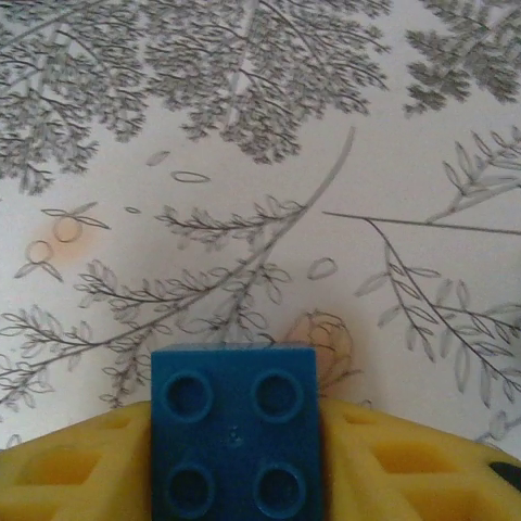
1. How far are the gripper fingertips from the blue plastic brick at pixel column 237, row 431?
around 16 mm
